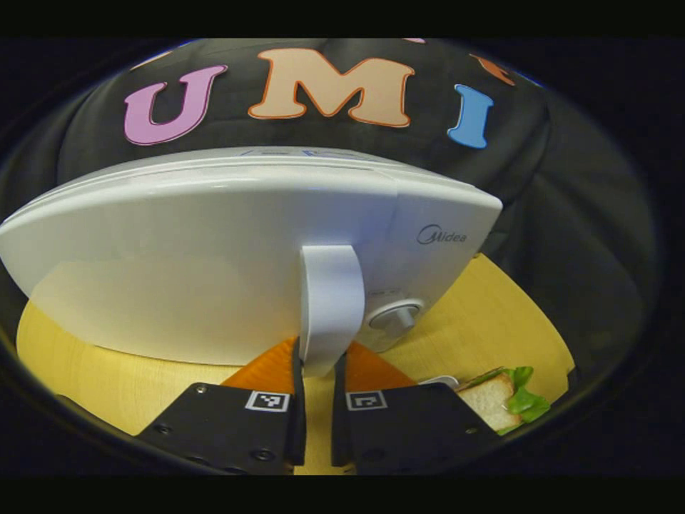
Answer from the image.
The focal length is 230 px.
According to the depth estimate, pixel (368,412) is 6 centimeters from the camera.
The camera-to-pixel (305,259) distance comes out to 9 centimeters.
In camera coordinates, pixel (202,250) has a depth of 8 centimeters.
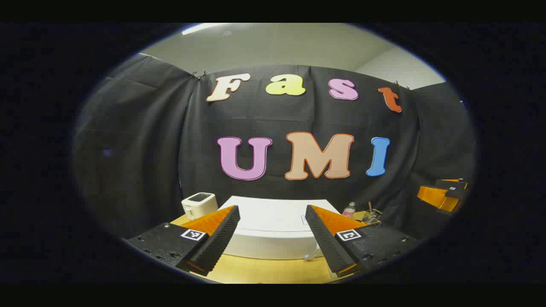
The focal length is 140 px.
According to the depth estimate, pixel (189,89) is 72 centimeters from the camera.
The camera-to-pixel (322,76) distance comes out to 62 centimeters.
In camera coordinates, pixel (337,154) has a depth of 65 centimeters.
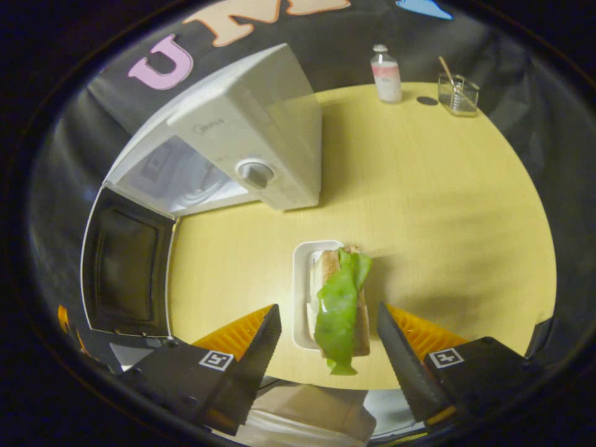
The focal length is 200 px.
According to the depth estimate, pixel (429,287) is 20 centimeters from the camera.
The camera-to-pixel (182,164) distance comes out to 46 centimeters.
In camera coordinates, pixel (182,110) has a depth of 13 centimeters.
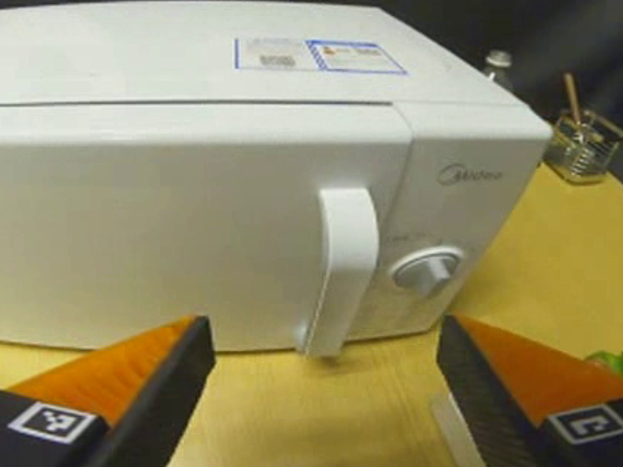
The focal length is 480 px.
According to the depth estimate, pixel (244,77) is 20 centimeters from the camera.
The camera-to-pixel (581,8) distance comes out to 54 centimeters.
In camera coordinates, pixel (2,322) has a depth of 26 centimeters.
